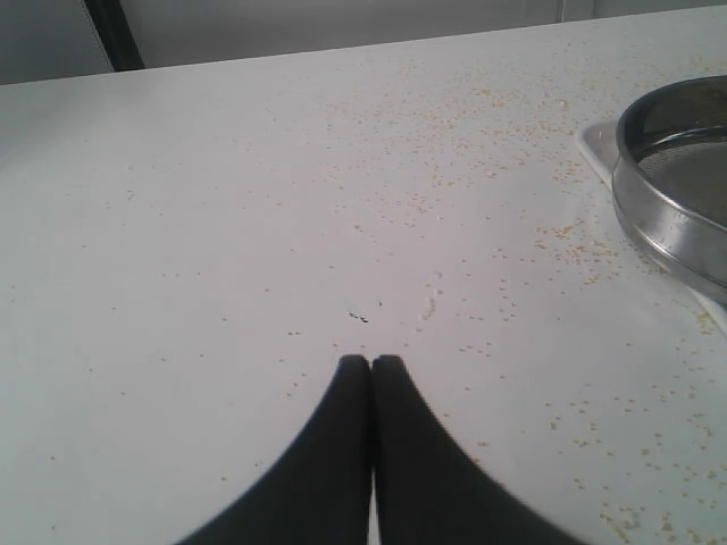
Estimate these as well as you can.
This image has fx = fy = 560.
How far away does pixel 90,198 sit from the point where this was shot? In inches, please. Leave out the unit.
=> 19.2
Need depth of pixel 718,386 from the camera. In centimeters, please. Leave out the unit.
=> 27.8
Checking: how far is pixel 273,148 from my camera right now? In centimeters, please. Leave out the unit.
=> 51.9
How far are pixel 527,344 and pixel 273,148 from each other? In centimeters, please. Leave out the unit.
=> 30.8
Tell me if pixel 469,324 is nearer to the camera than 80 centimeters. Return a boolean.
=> True
